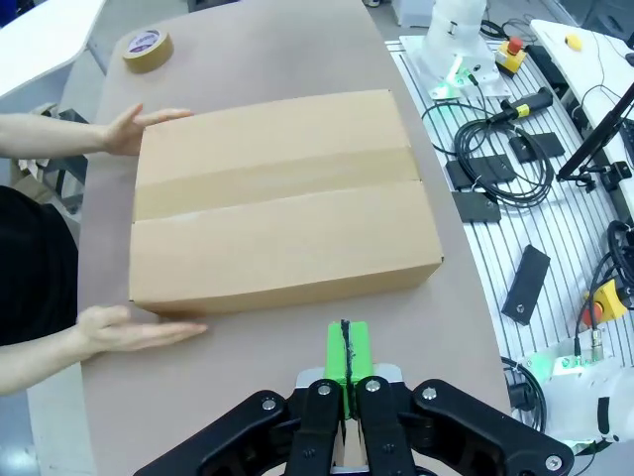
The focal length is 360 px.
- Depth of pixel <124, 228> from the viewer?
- Close to 20.2 inches.
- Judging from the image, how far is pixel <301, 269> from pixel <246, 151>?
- Approximately 6.5 inches.
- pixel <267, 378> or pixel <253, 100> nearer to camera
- Pixel <267, 378>, by the look of it.
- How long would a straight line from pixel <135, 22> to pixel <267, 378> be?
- Estimated: 112.7 inches.
